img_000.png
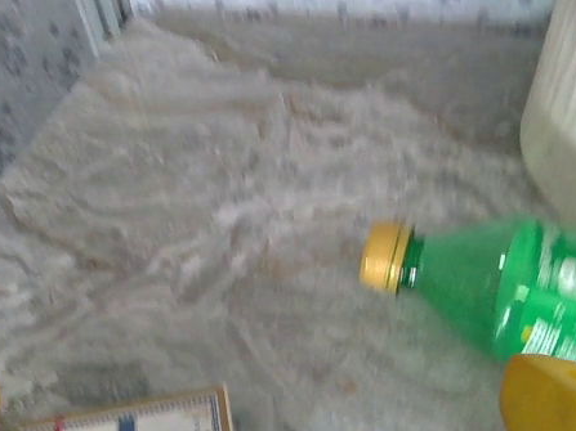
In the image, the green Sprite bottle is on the right.
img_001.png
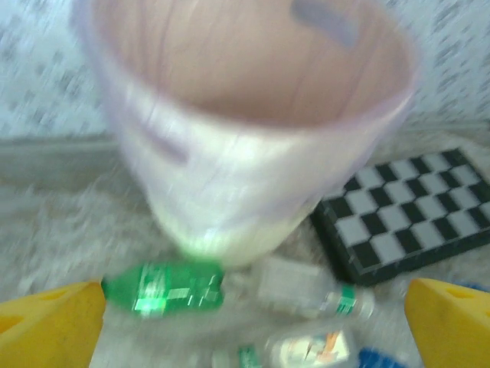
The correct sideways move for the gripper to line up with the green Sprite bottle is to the left.
